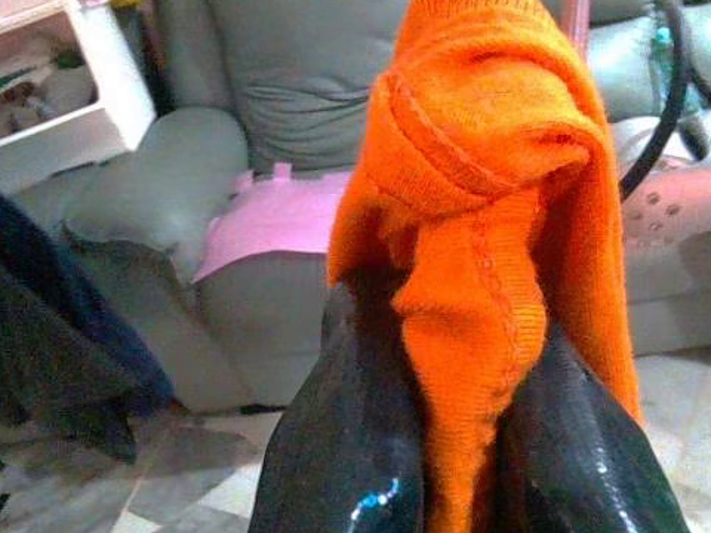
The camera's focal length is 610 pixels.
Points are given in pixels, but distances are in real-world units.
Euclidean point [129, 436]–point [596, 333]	86.8 cm
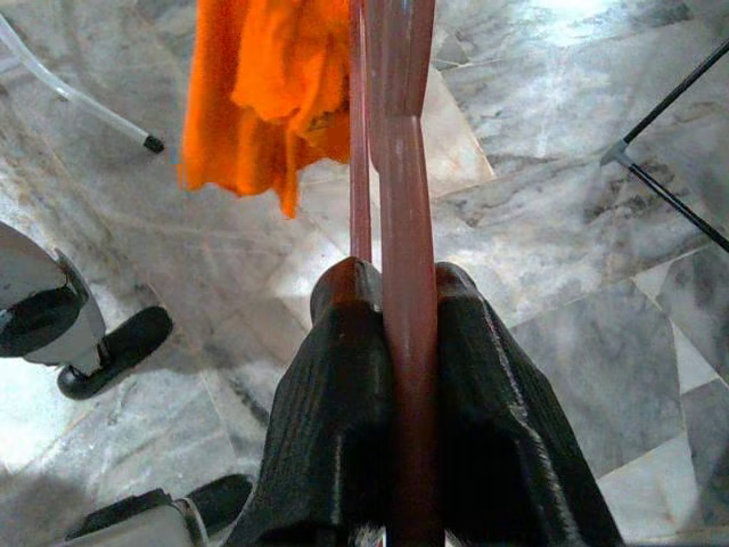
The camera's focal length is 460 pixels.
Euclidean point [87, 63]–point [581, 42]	117.2 cm
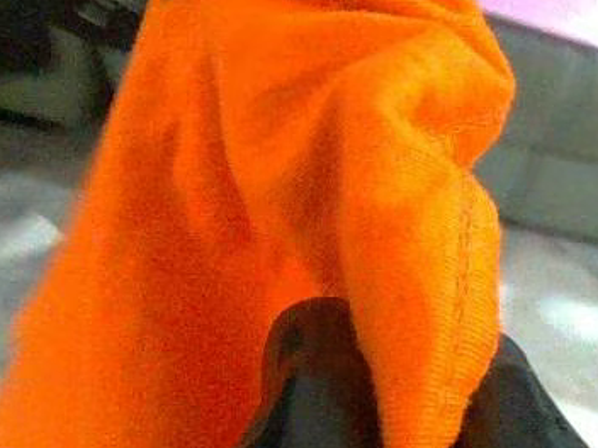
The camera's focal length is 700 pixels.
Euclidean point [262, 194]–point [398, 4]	3.6 cm
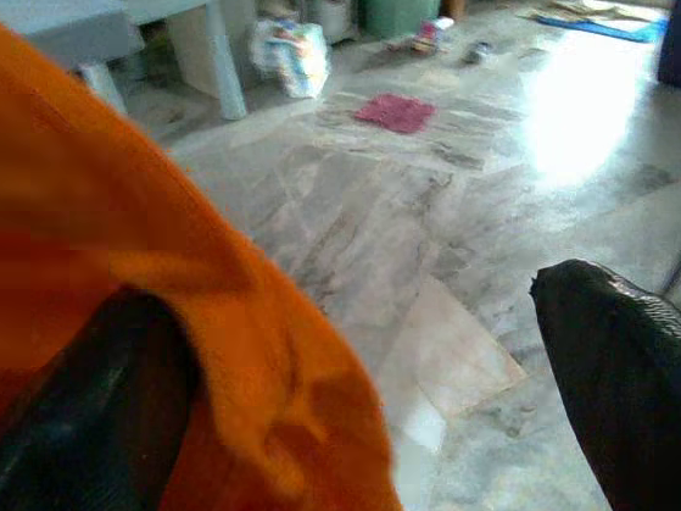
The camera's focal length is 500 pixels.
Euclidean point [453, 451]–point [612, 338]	90.1 cm
